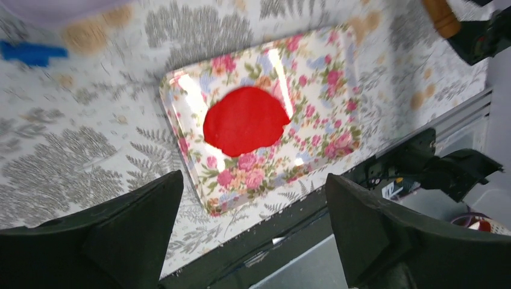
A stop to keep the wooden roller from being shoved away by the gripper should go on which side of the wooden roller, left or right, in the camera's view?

right

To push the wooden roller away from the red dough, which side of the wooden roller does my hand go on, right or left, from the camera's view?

left

